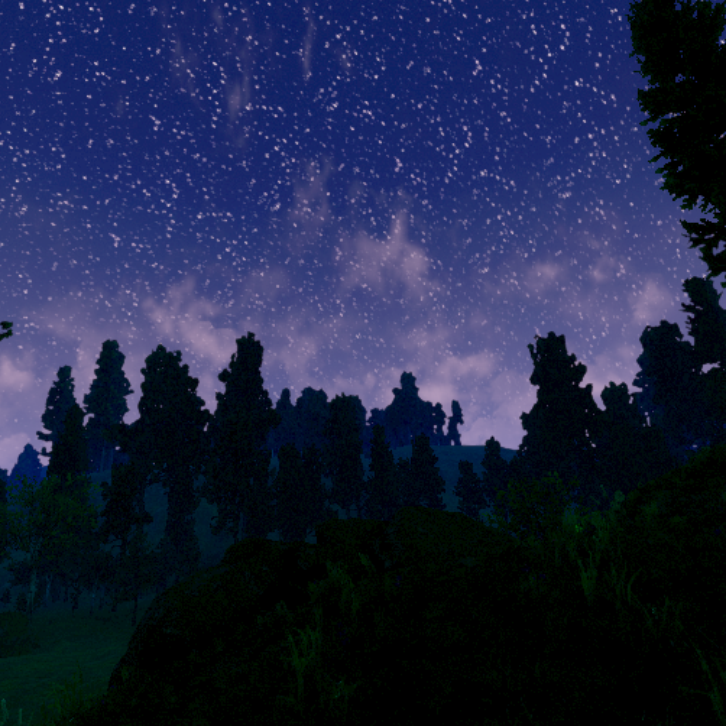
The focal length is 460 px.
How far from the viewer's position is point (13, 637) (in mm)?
63316

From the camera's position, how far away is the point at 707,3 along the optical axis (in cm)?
1579

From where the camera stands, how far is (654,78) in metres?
17.6

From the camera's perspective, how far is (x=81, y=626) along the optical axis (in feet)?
235

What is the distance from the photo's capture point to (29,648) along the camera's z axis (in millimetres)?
63539

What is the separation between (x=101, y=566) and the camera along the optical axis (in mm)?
77633

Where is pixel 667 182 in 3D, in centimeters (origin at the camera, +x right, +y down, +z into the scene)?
(1038, -622, 1614)

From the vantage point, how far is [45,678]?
162 ft

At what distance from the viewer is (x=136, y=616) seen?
7811cm

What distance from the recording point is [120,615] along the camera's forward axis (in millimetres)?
77477

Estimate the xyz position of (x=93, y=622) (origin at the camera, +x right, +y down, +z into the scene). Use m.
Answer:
(-43.16, 41.12, 73.39)

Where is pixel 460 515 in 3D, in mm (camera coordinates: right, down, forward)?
(2213, 3507, 10975)
